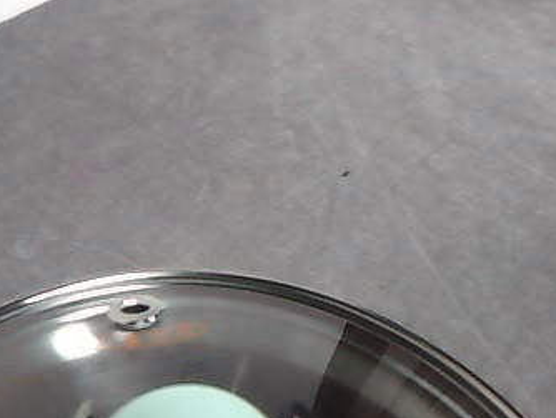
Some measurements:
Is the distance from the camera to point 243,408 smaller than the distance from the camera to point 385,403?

yes

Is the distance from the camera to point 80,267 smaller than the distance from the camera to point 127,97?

yes

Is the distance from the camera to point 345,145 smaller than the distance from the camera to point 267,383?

no

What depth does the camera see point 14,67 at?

50.4 cm

